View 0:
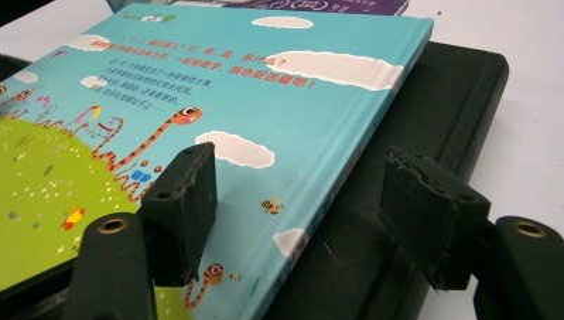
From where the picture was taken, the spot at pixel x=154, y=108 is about 0.161 metres away.
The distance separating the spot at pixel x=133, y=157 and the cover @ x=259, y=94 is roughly 0.064 metres.
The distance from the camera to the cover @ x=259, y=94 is 0.147 metres.
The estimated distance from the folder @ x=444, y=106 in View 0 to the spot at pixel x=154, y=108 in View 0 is 0.146 metres.
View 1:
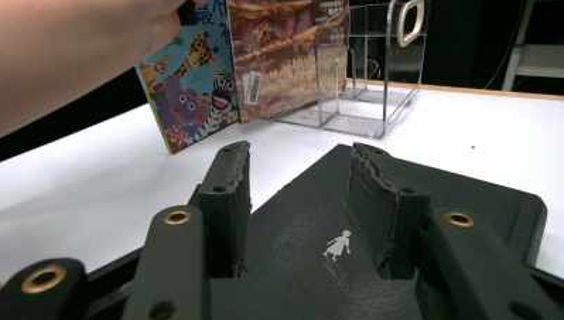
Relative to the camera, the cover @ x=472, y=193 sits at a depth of 0.202 metres.
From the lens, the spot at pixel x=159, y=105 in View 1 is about 0.360 metres away.
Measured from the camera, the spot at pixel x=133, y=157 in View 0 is 0.131 metres away.
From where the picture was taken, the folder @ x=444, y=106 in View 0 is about 0.148 metres away.
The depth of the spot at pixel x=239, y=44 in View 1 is 0.348 metres.
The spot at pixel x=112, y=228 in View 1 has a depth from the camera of 0.279 metres.
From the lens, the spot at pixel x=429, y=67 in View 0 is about 0.168 metres away.
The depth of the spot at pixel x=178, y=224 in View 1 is 0.067 metres.
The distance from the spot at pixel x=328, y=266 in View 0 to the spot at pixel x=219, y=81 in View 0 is 0.111 metres.
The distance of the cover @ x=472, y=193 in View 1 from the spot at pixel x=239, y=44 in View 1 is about 0.274 metres.
